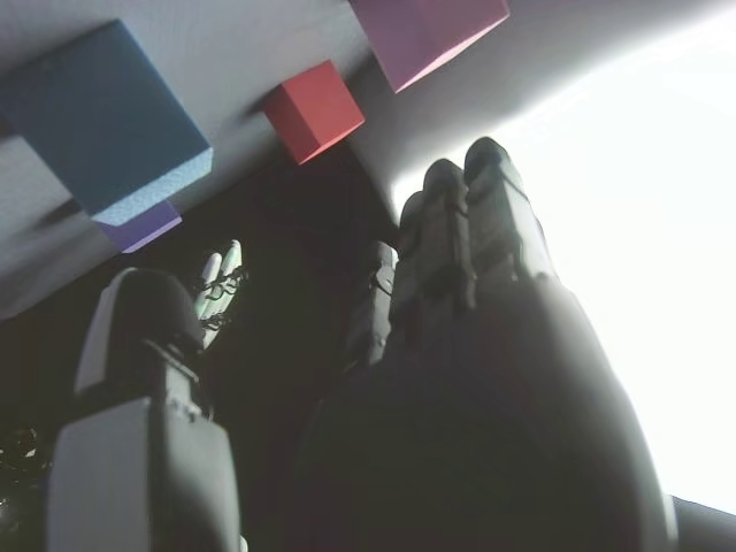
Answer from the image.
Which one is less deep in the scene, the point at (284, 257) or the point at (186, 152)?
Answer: The point at (186, 152), by the look of it.
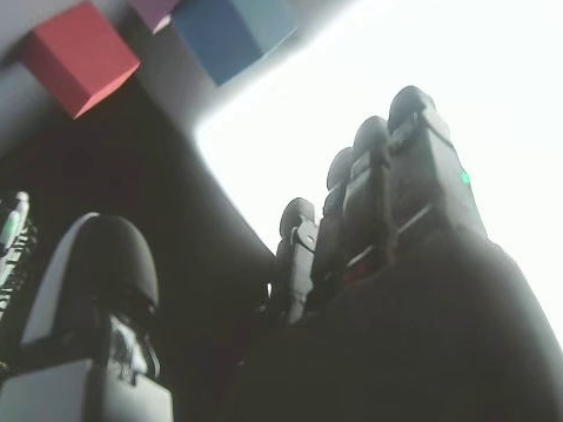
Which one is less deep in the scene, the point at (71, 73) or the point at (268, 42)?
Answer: The point at (268, 42), by the look of it.
